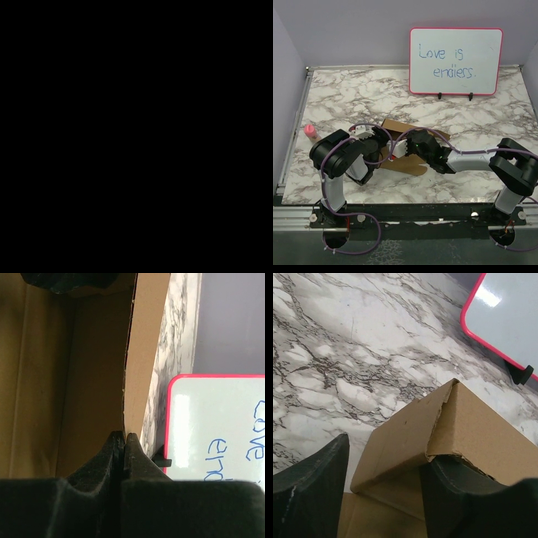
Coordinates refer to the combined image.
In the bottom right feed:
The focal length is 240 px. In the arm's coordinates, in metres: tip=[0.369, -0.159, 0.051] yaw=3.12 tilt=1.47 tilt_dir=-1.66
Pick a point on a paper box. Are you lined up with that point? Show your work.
Paper box: at (489, 438)
Going straight down, the gripper lands at: (382, 438)
Offset right in the picture ≈ 0.029 m
Offset up in the picture ≈ -0.013 m
Picture right, in the arm's axes = (cos(yaw), sin(yaw)) = (cos(3.12), sin(3.12)) = (-1.000, 0.022)
Picture up, in the arm's axes = (-sin(yaw), cos(yaw)) = (-0.022, -1.000)
Move = offset right × picture right + offset up × picture up = 0.029 × (-1.000, 0.022) + (-0.013) × (-0.022, -1.000) = (-0.029, 0.014) m
Target = tip + move = (0.369, -0.159) + (-0.029, 0.014) = (0.340, -0.145) m
Length of the move = √((-0.029)² + 0.014²) = 0.032 m
Lined up (within 0.02 m)? 0.032 ≥ 0.02, so no
